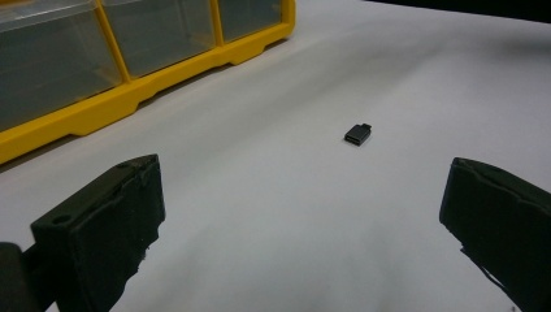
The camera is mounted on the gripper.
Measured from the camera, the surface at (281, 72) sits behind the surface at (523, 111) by 81 mm.
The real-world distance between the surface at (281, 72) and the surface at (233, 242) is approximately 234 mm.
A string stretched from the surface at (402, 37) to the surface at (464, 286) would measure 380 mm.
